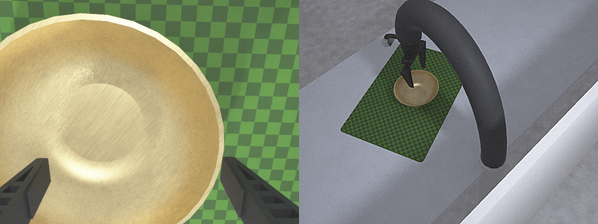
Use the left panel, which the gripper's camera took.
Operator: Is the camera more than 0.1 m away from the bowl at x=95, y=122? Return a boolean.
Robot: true
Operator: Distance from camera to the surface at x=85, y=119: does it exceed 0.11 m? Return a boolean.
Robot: true
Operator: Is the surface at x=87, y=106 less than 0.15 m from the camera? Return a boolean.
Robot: false
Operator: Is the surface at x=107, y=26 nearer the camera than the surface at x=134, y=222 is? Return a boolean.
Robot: true
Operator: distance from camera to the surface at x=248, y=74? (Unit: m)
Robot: 0.212 m
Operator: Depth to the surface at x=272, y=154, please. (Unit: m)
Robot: 0.235 m
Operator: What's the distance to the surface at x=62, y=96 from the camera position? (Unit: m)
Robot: 0.207 m
